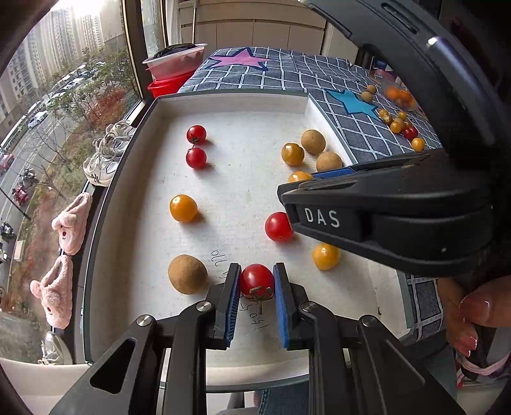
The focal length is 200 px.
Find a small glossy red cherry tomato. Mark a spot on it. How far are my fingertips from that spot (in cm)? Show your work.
Where the fingertips would meet: pixel (257, 269), depth ≈ 13.1 cm
Small glossy red cherry tomato: pixel (256, 278), depth ≈ 10.7 cm
Forward = object depth − fingertip depth = 10.7 − 13.1 = -2.4 cm
Right of the fingertips ≈ 0.0 cm
Down from the fingertips ≈ -0.1 cm
Straight-line distance = √(forward² + right² + down²) = √((-2.4)² + 0.0² + (-0.1)²) = 2.4 cm
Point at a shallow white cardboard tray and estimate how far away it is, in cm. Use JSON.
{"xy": [230, 99], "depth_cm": 22.2}
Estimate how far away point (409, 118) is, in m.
0.32
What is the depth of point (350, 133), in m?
0.24
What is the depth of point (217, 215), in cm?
15.2
